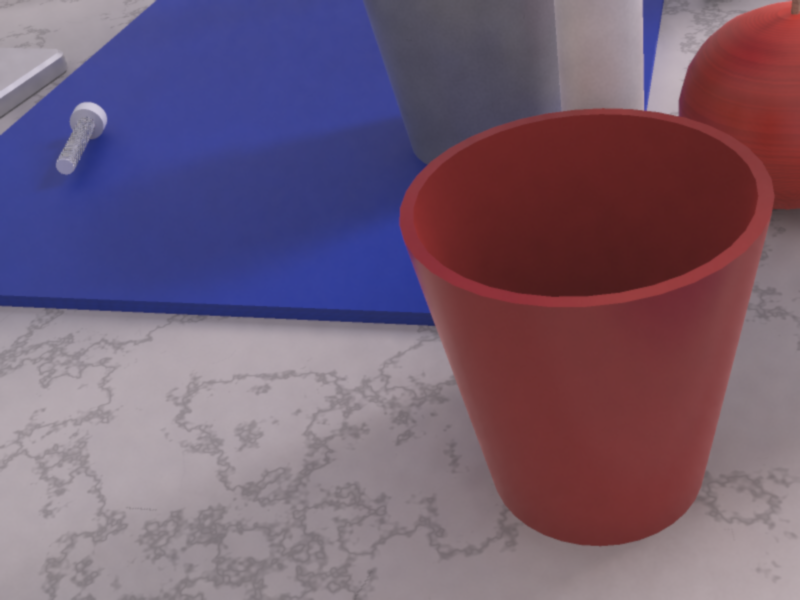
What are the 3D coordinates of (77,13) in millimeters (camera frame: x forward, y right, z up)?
(620, -204, 182)

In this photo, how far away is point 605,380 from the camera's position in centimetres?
19.0

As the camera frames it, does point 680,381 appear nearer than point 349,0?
Yes

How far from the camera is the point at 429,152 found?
0.375 m

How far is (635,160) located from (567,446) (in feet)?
0.239

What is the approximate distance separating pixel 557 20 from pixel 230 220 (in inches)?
6.97

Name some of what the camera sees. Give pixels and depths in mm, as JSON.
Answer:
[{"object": "bolt", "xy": [84, 130], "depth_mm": 437}]

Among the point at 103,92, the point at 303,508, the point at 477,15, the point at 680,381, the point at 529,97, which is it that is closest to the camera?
the point at 680,381

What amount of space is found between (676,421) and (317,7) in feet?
1.315

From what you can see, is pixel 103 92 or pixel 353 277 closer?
pixel 353 277

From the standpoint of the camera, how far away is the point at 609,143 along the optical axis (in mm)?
235

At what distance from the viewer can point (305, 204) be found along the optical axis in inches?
14.71

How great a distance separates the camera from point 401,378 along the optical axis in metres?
0.293

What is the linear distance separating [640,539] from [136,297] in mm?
193

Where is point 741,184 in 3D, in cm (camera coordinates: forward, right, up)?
(20.8, 7.3, 2.5)

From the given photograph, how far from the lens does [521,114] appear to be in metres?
0.354

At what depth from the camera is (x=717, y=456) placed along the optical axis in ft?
0.819

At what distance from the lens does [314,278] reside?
33.3 centimetres
